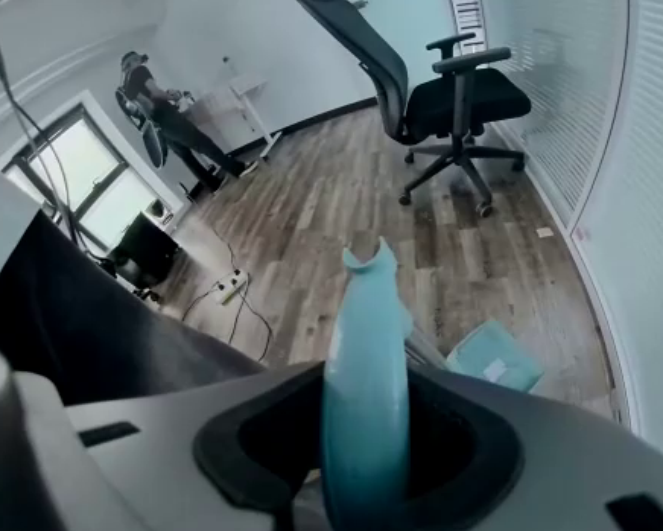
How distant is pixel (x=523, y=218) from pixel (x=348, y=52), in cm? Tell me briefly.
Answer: distance from pixel (x=348, y=52) to pixel (x=523, y=218) is roughly 238.1 cm
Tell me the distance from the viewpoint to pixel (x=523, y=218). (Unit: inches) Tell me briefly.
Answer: The camera is separated from pixel (x=523, y=218) by 30.3 in.
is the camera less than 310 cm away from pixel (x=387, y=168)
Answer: Yep.
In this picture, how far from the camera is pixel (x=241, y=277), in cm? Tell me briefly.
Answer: The estimated depth of pixel (x=241, y=277) from the camera is 134.1 cm.
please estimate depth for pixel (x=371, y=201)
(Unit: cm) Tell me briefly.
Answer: From the viewpoint of this photo, pixel (x=371, y=201) is 127.3 cm away.
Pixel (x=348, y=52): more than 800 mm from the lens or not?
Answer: Yep.
